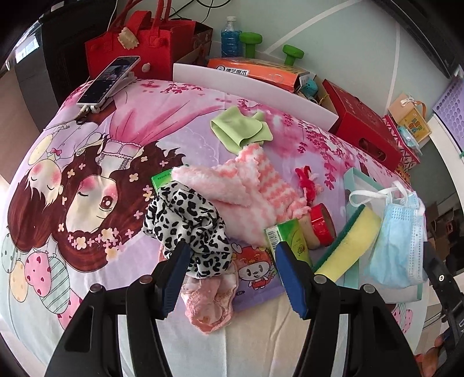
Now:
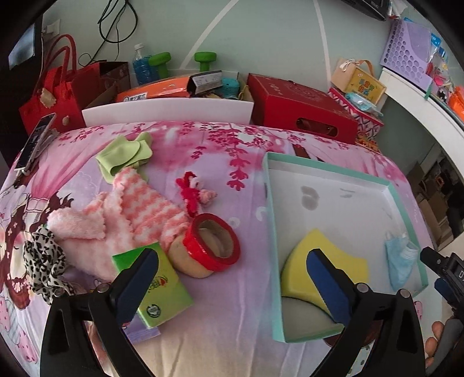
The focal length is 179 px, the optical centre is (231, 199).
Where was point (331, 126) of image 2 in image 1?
[383, 152]
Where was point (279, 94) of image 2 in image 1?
[353, 112]
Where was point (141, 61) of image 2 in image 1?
[232, 33]
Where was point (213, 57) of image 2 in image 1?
[301, 55]
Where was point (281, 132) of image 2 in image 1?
[352, 148]
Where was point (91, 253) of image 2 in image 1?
[238, 218]
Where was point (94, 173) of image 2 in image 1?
[206, 134]
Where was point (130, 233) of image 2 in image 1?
[272, 206]
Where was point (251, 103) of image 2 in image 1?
[336, 115]
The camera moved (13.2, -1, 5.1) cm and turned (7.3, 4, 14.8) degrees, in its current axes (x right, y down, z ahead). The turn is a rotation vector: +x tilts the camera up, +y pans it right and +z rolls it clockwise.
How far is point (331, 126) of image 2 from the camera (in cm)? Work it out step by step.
Match in image 1: (383, 152)
Lens distortion: too large to triangulate
Estimated depth ~ 41.9 cm
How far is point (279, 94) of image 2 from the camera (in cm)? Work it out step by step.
Match in image 1: (353, 112)
Lens distortion: too large to triangulate
Estimated depth ~ 38.1 cm
